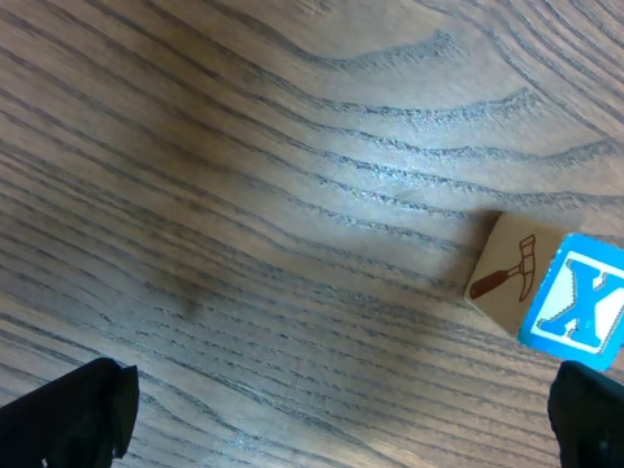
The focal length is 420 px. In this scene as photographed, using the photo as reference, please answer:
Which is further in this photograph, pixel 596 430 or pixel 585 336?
pixel 585 336

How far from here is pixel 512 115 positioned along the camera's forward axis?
0.124 meters

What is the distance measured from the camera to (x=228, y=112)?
0.117 metres

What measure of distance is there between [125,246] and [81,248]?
1.2 cm

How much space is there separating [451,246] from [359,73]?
59 millimetres

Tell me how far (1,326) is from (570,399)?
146 millimetres

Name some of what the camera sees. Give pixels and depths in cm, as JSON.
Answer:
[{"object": "blue-faced wooden cube", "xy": [560, 293], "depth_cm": 10.3}]

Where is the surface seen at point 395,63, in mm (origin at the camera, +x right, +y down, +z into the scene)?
(24, -48, 118)

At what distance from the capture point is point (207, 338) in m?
0.129

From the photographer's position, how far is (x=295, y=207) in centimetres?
12.4

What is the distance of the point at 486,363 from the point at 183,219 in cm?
10.9

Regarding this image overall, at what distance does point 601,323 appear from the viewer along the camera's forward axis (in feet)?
0.344

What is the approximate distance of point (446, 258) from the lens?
131mm

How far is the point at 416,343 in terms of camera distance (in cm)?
13.6

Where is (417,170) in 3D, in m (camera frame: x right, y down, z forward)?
(0.032, -0.019, 0.125)

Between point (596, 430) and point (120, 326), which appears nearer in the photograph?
point (596, 430)

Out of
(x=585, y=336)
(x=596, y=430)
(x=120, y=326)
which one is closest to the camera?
(x=596, y=430)

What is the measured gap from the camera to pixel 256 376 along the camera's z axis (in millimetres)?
133
